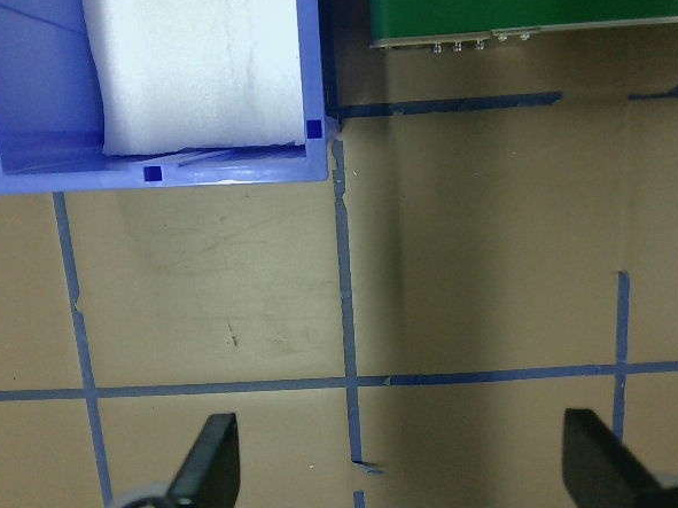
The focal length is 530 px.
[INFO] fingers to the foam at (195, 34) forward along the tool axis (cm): 26
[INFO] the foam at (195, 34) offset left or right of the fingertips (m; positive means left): 0.13
